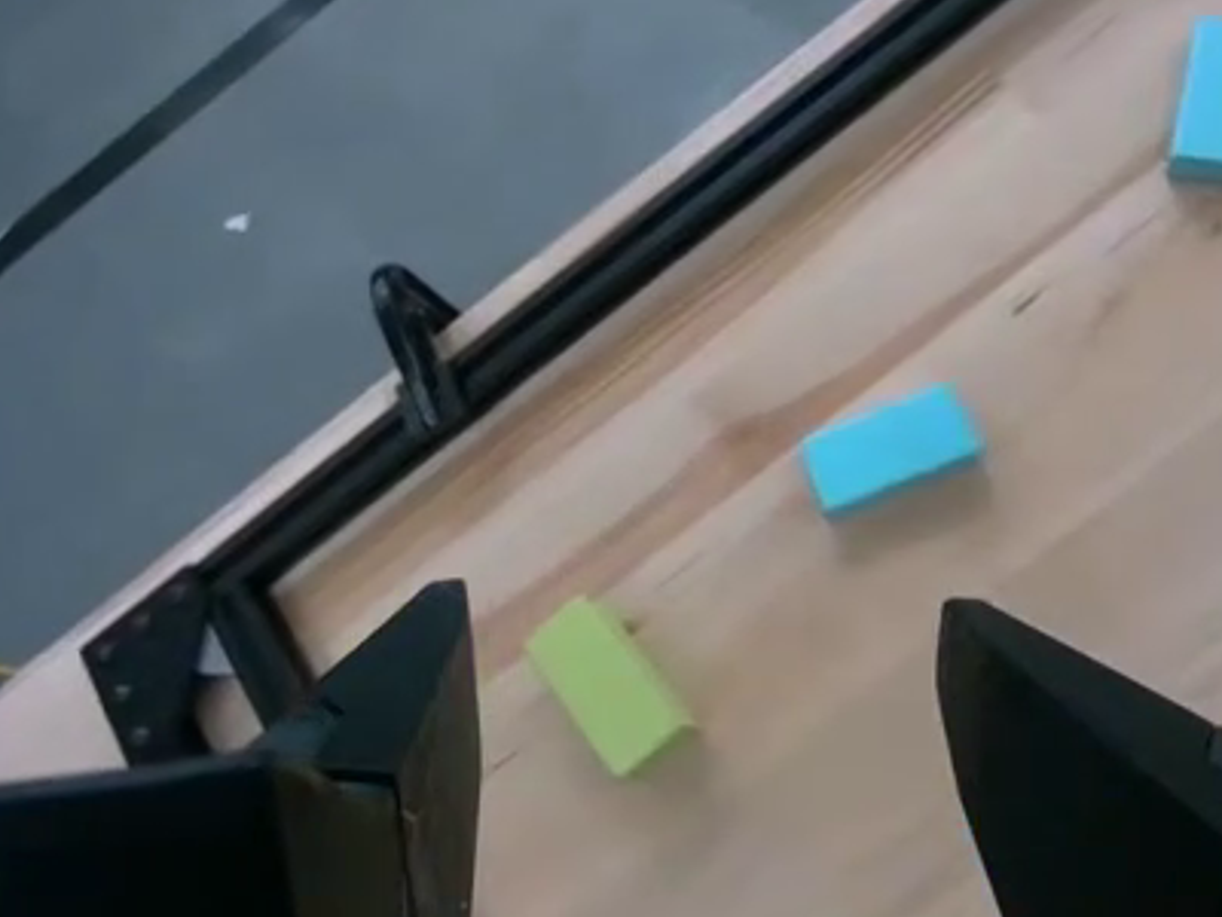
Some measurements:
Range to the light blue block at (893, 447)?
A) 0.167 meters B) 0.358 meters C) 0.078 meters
B
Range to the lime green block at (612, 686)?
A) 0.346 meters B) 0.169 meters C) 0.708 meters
A
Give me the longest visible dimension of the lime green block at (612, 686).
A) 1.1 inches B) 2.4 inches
B
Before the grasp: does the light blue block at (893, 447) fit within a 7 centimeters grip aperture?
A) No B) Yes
B
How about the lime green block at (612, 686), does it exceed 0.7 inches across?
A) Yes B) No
A
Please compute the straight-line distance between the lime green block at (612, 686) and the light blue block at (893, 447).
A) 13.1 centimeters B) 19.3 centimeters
A
